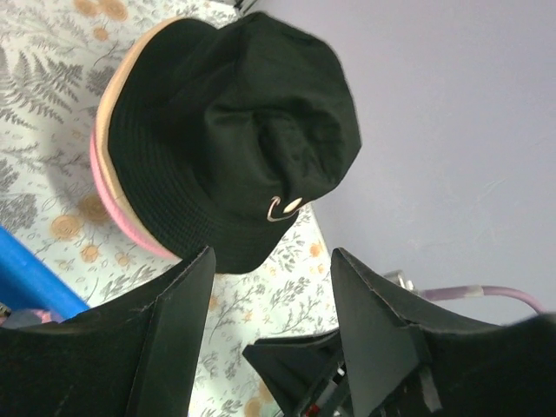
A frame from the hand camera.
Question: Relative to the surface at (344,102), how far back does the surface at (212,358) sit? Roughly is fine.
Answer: 189mm

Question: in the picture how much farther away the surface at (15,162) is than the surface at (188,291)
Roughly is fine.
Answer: 251mm

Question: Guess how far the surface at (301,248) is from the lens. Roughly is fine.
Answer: 634mm

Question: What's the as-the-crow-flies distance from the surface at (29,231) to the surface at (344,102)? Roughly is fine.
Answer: 345mm

